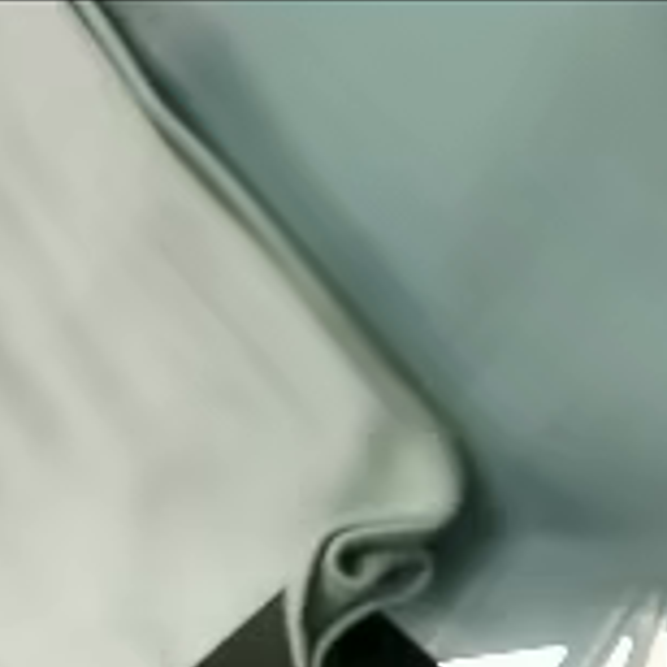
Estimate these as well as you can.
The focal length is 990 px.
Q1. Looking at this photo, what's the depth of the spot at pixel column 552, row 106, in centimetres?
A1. Depth: 12.9 centimetres.

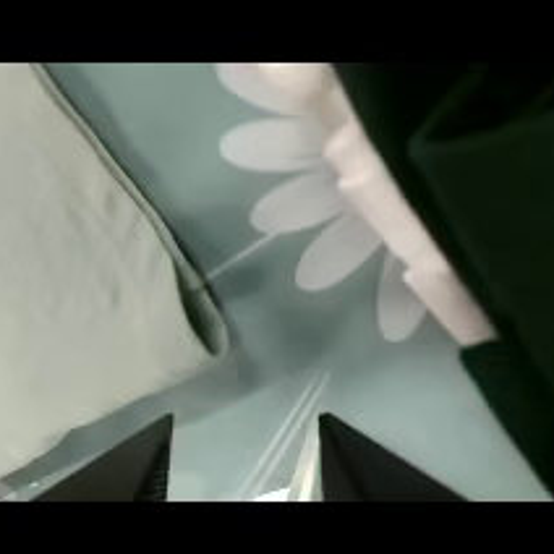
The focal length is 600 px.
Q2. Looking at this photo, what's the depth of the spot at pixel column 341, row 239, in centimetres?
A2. Depth: 18.6 centimetres.

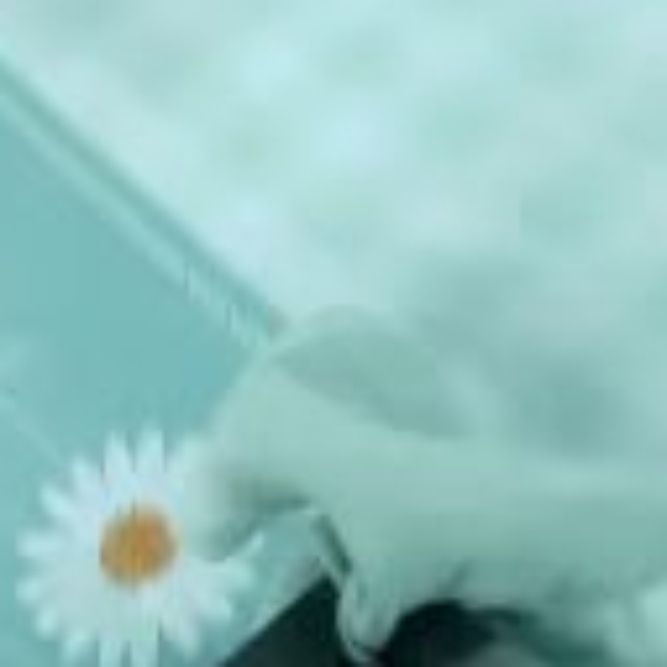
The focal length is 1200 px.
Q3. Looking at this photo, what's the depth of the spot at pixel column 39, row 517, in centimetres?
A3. Depth: 57.6 centimetres.

